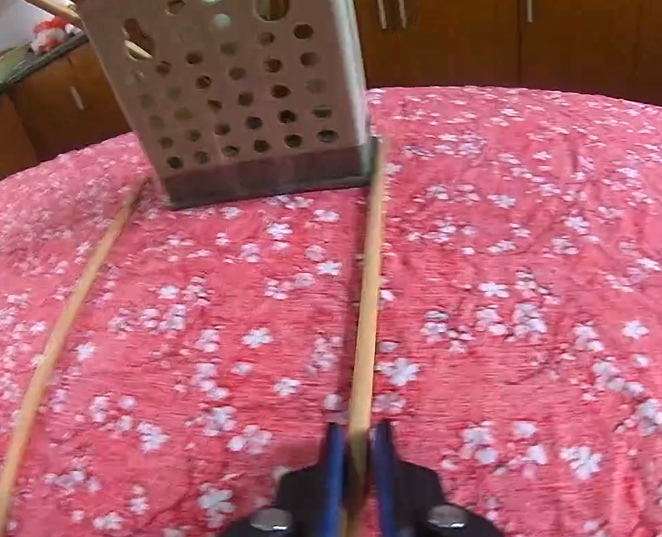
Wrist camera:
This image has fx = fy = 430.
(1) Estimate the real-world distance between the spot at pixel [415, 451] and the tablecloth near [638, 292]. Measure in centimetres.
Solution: 10.9 centimetres
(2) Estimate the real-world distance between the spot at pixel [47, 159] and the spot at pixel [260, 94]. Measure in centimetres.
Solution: 177.9 centimetres
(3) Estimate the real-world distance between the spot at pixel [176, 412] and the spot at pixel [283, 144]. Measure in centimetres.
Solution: 13.5 centimetres
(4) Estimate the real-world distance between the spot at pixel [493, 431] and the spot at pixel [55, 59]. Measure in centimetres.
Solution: 170.0 centimetres
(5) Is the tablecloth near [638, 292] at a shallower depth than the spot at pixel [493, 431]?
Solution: nope
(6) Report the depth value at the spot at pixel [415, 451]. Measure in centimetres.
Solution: 11.2 centimetres
